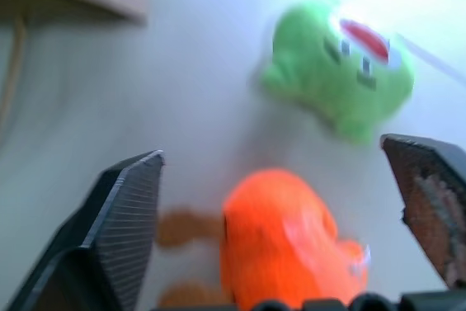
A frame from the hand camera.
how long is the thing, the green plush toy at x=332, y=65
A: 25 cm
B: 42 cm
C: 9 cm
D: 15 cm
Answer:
C
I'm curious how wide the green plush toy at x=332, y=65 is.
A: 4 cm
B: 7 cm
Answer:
B
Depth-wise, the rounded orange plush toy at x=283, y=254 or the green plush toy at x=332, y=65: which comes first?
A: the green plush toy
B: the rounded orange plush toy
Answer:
B
